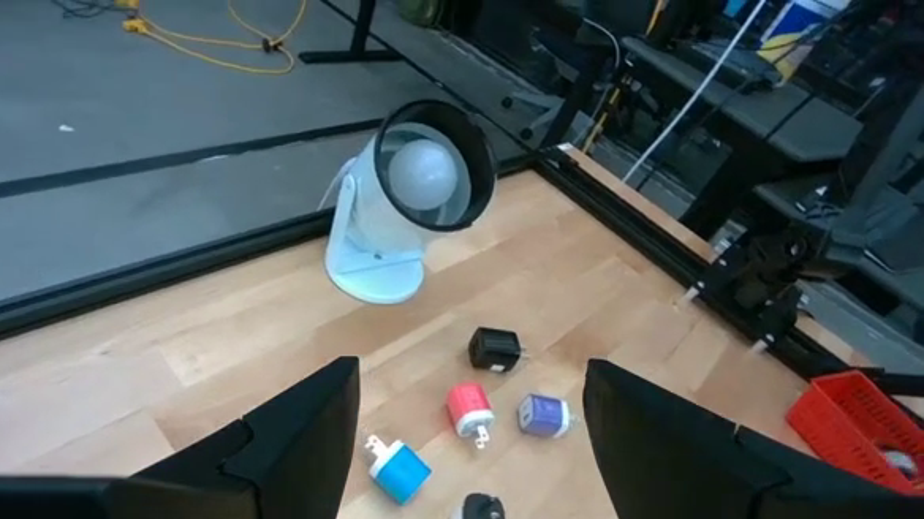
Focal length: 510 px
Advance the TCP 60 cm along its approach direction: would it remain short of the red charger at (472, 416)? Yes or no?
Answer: no
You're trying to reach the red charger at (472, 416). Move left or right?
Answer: right
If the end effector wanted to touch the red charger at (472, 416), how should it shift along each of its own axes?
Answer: right: 3.0 cm, down: 18.6 cm and forward: 26.3 cm
